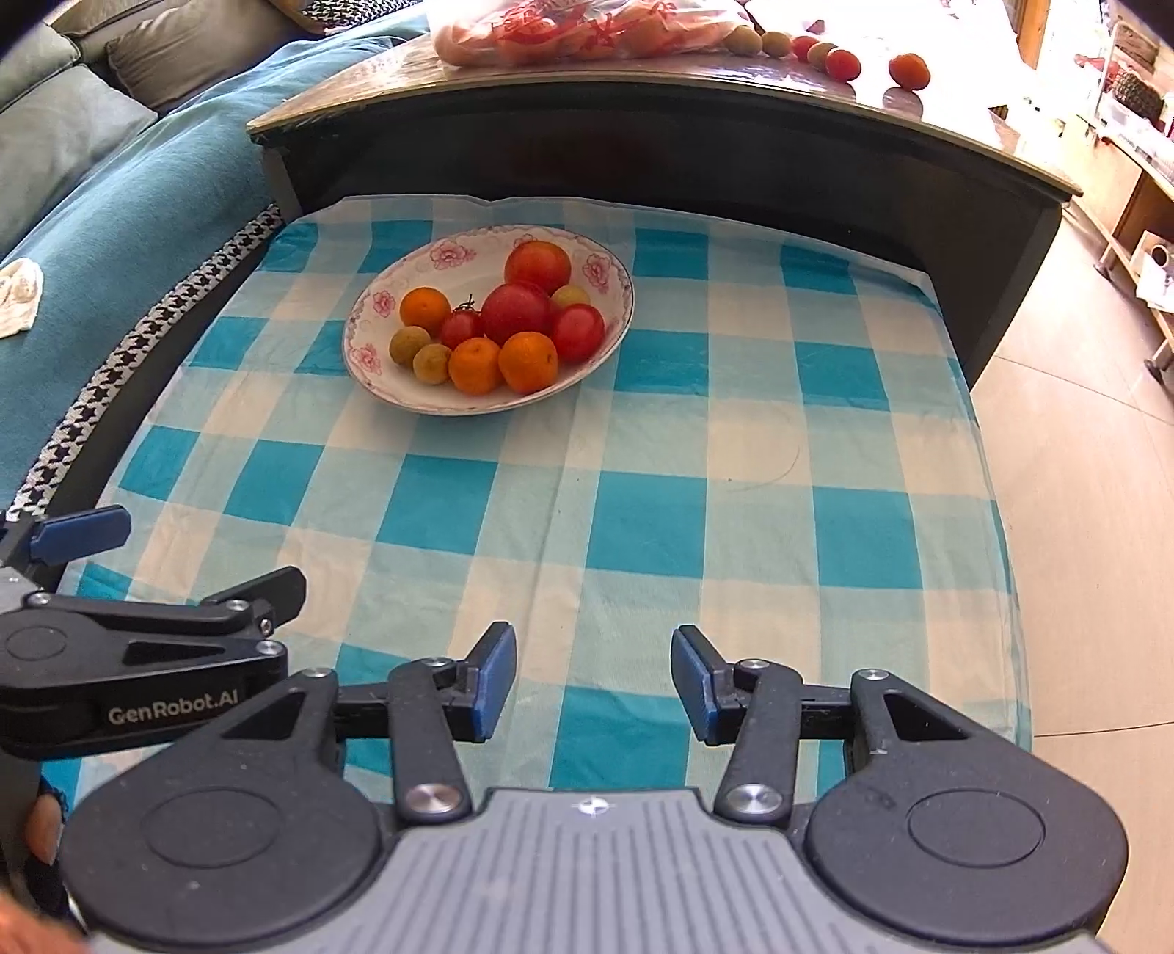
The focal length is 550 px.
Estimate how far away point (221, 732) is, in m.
0.061
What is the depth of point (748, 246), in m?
0.365
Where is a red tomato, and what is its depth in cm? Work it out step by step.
Location: (577, 332)
Edges: (553, 341), (604, 323)
Size in pixels = √((604 − 553)² + (341 − 323)²) = 54 px
Actual size ≈ 3.1 cm
Distance = focal length × actual size / size in pixels = 550 × 3.1 / 54 = 31.6 cm
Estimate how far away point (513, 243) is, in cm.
36.6
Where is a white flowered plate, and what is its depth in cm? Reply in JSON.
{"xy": [467, 263], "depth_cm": 36.8}
